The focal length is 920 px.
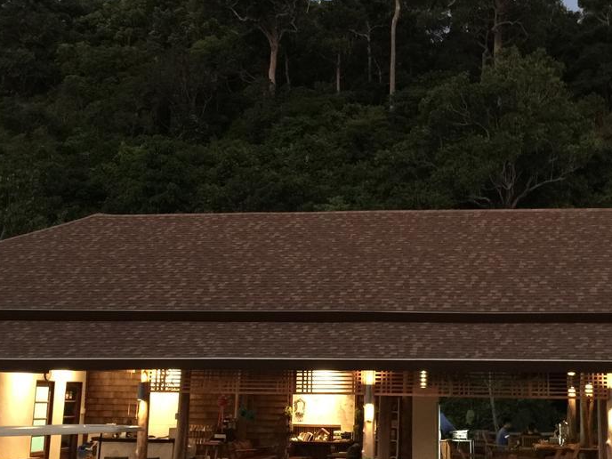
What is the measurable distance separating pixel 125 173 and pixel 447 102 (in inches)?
621

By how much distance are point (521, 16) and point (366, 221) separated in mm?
35278

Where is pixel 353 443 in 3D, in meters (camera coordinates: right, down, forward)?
(0.99, 4.45, 19.15)

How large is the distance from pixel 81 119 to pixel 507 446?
4003cm

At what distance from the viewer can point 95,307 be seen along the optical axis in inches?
698

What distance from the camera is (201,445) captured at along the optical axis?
18.5m

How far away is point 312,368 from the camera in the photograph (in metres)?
15.2

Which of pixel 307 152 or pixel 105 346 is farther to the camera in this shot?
pixel 307 152

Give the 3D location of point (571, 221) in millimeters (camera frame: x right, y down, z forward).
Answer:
(5966, -173, 20396)

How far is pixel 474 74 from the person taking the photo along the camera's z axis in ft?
167

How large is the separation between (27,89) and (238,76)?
597 inches

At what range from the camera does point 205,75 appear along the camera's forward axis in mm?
51733

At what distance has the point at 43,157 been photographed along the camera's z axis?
49.0 meters

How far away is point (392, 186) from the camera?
41.6 metres

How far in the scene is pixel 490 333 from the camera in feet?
51.7

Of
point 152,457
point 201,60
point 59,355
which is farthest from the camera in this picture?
point 201,60

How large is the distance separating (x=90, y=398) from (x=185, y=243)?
4.13 metres

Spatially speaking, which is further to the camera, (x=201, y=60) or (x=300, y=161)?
(x=201, y=60)

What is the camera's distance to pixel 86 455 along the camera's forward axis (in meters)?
20.2

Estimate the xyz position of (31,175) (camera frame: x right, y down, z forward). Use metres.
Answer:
(-12.66, -2.49, 44.06)

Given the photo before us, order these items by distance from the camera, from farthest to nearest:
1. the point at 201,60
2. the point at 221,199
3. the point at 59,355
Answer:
the point at 201,60 → the point at 221,199 → the point at 59,355

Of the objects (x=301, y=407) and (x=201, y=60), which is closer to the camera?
(x=301, y=407)

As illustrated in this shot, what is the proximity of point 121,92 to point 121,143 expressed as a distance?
674 centimetres
